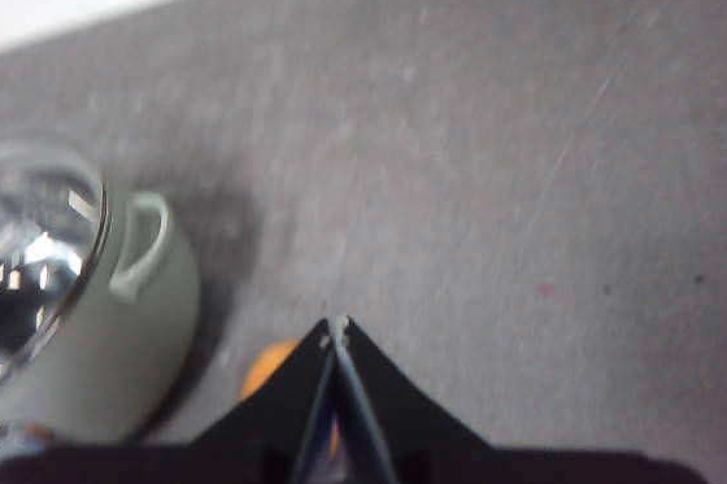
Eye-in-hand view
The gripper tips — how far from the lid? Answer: ~0.415 m.
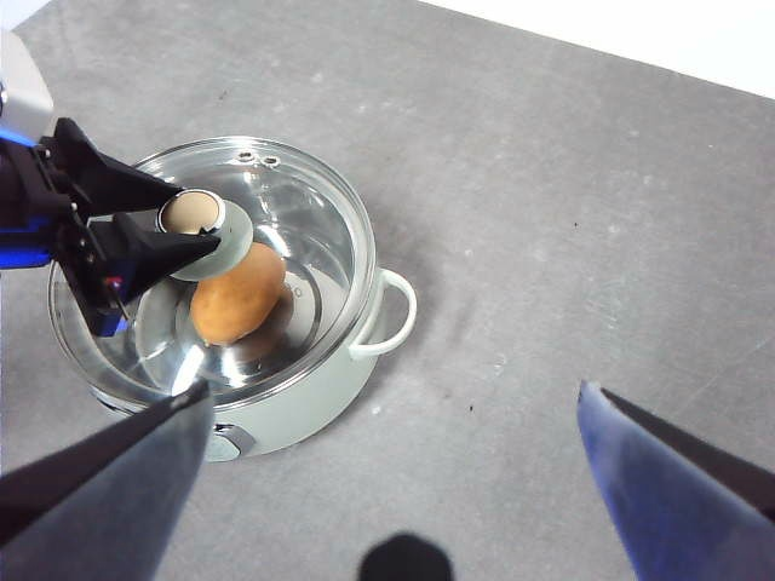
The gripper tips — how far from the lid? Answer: ~0.356 m.
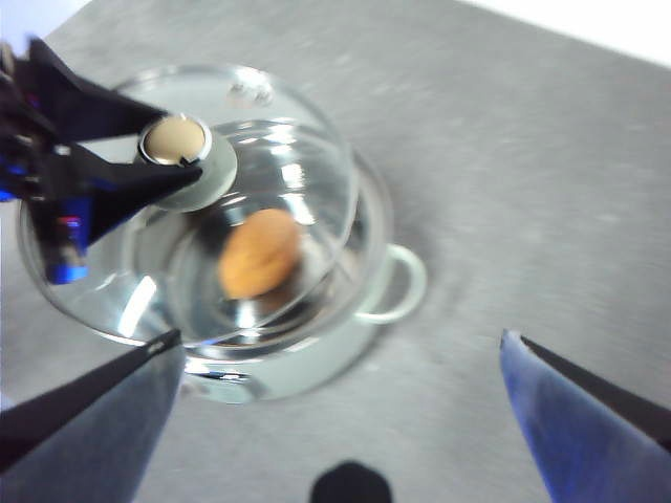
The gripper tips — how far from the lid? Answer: ~0.303 m.
